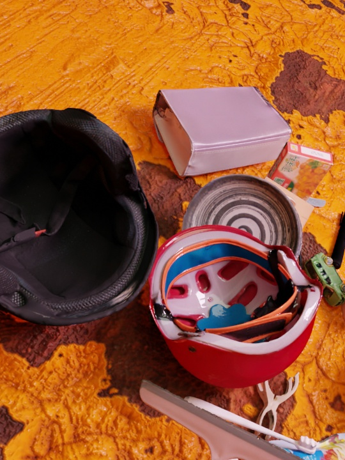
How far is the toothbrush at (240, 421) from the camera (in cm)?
75.2
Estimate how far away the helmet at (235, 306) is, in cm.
78.2
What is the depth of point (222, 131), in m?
0.959
